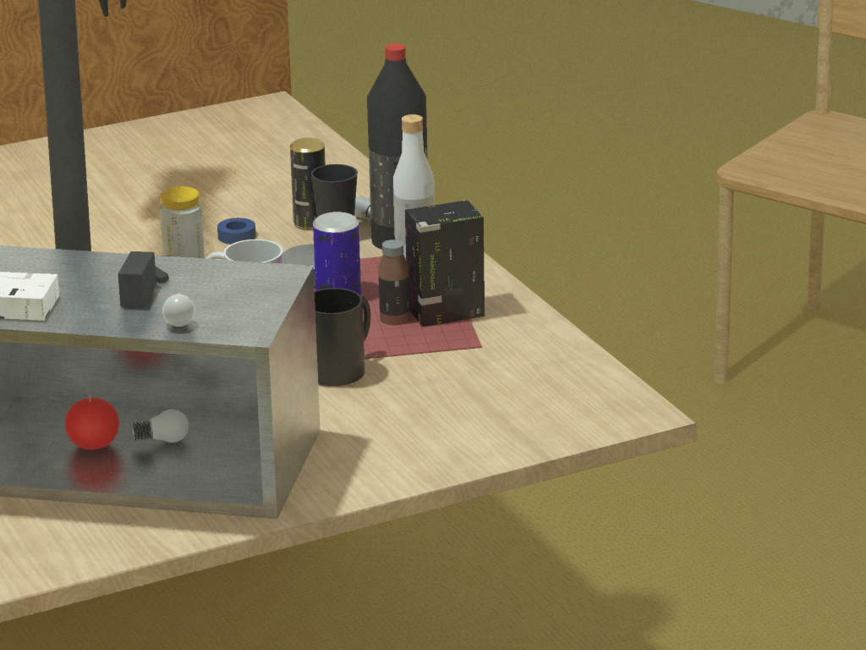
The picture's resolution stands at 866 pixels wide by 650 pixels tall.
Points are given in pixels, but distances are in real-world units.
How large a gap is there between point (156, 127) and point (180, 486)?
49.81 inches

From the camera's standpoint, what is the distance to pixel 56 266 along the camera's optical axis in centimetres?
360.0

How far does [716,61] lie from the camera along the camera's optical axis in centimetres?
730.0

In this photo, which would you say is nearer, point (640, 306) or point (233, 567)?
point (233, 567)

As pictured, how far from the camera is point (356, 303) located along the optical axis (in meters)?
3.81

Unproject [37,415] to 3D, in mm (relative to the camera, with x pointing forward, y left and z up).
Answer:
(3706, 526, -120)

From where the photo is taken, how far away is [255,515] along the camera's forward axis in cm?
348.4

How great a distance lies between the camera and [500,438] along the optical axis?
12.000 ft

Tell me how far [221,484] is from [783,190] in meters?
2.13

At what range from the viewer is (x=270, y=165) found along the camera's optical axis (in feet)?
14.78

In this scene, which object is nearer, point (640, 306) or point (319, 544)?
point (319, 544)

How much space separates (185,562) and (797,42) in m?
4.33

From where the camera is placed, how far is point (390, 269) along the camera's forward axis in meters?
3.93

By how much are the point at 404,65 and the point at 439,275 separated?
35.9 cm

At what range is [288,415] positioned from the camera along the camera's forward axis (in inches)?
137.91

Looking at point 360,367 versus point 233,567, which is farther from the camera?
point 233,567

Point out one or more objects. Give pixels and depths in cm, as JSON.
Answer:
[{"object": "jar", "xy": [182, 223], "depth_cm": 401.8}, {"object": "box", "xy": [137, 279], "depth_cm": 346.6}]

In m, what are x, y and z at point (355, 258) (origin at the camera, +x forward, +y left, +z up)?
(4.003, 0.111, 0.095)
